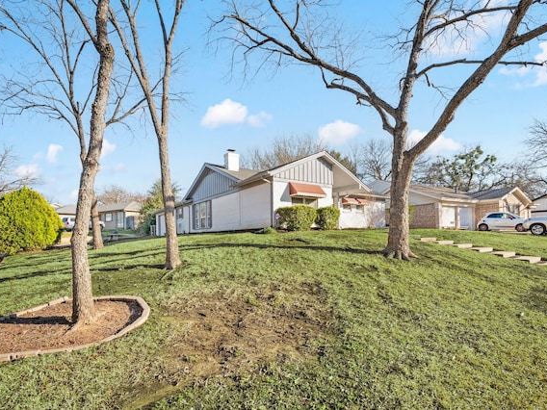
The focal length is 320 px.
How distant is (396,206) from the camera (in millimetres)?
8351

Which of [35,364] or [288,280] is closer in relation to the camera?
[35,364]

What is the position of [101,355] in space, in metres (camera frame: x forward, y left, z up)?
(3.40, 1.78, -1.56)

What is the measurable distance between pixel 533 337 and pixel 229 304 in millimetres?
4323

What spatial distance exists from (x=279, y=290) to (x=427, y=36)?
8.36 metres

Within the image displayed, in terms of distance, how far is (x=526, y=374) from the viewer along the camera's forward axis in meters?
3.40

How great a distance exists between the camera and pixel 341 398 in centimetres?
277

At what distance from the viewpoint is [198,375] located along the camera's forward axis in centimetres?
309

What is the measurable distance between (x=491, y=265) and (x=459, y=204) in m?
19.4

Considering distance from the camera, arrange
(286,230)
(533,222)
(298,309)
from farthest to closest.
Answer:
(533,222)
(286,230)
(298,309)

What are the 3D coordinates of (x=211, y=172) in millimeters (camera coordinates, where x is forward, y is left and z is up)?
(21105, 4013, 2091)

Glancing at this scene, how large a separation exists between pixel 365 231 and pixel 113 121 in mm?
12449

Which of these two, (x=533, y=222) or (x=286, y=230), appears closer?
(x=286, y=230)

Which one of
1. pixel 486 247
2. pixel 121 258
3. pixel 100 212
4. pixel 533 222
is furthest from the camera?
pixel 100 212

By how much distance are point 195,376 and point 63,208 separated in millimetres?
57485

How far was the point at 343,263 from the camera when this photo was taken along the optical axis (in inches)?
299

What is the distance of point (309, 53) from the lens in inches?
357

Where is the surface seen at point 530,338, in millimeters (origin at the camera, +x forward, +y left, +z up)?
(4294, -3492, -1814)

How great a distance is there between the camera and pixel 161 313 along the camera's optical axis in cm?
468

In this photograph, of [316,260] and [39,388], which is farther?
[316,260]

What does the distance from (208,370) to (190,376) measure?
186 millimetres

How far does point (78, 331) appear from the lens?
13.1 ft

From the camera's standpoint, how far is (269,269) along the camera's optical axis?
7138mm
